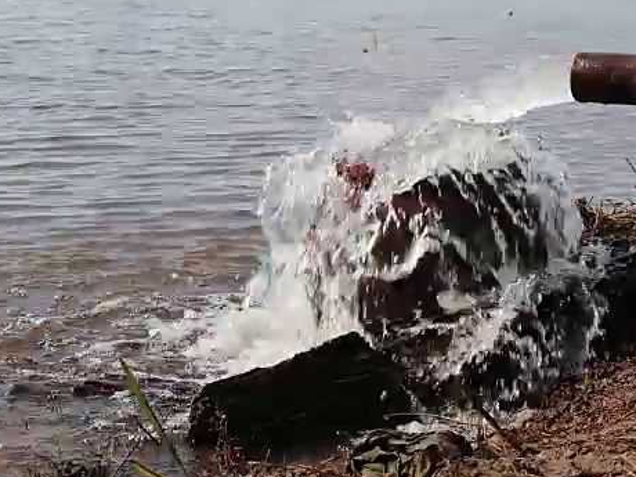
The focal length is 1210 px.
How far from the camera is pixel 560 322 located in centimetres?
536

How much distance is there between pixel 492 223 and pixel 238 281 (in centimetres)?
275

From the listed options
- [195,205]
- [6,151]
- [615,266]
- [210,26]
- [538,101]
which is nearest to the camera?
[538,101]

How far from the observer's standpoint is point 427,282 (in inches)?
230

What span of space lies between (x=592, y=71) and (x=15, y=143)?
32.8 feet

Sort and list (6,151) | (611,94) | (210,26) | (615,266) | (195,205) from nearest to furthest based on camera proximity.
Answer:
1. (611,94)
2. (615,266)
3. (195,205)
4. (6,151)
5. (210,26)

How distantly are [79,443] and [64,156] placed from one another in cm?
698

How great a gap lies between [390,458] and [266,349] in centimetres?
261

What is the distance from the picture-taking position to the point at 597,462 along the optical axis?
143 inches

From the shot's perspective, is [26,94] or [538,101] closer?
[538,101]

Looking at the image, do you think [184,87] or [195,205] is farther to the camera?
[184,87]

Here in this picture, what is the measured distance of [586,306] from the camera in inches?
212

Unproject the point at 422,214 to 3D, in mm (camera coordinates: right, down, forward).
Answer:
(517, -117, 5966)

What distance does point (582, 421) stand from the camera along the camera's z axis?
453cm

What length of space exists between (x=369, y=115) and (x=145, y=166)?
286 centimetres

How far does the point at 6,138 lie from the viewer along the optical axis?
12.7 m

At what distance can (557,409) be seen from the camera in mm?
4884

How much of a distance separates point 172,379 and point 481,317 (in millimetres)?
1732

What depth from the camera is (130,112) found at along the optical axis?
14.3 meters

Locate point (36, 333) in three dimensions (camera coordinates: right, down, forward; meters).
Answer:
(-1.63, 0.55, 7.04)

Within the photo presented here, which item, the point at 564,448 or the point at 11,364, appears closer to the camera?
the point at 564,448

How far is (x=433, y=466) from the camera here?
3892mm

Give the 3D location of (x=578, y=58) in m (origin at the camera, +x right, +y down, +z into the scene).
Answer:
(0.73, -0.51, 3.37)
